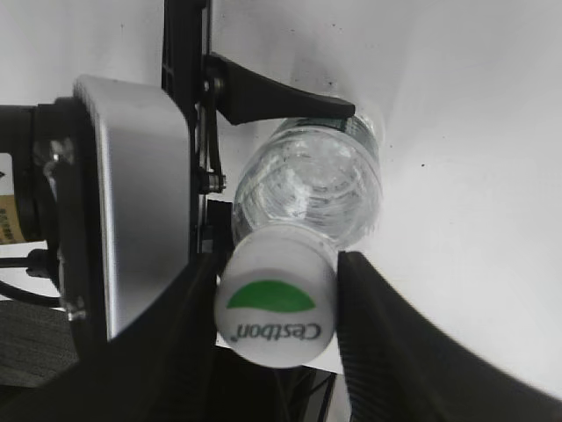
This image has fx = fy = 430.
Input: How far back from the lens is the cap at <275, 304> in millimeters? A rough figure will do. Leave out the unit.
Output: 104
